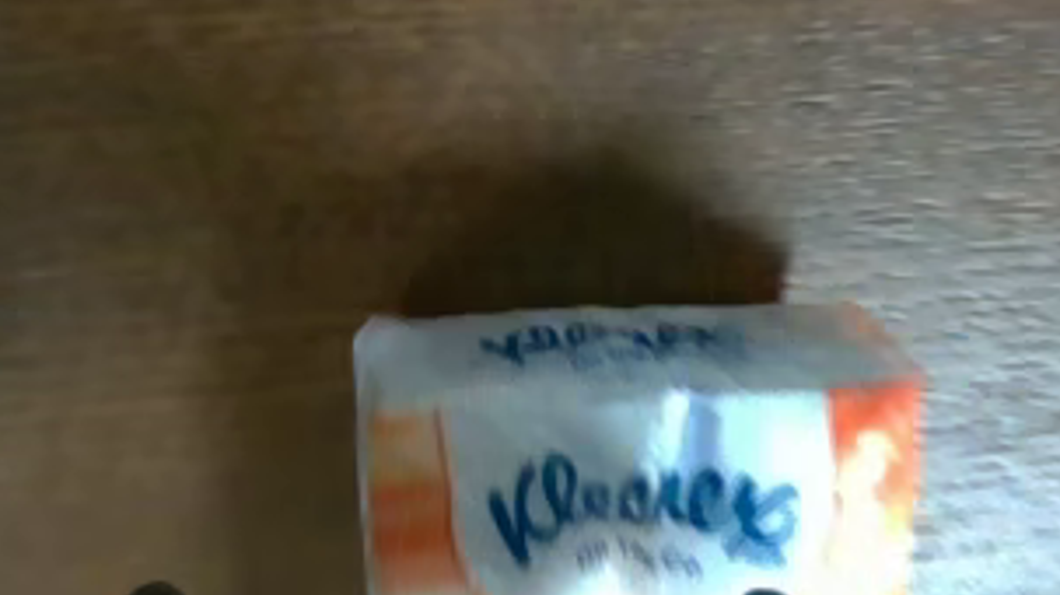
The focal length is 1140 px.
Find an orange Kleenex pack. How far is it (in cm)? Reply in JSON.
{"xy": [631, 463], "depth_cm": 9.5}
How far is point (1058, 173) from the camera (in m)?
0.128
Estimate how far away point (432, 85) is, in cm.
11.6
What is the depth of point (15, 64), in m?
0.111
